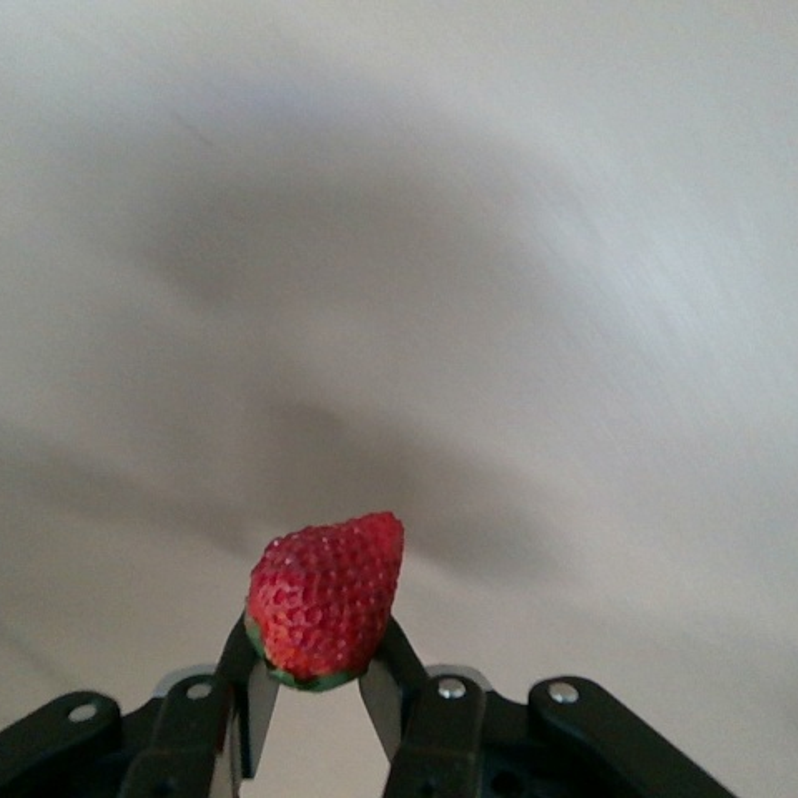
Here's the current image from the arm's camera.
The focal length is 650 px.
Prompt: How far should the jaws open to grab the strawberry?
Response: 0.03 m.

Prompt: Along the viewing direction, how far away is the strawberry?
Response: 0.13 m.

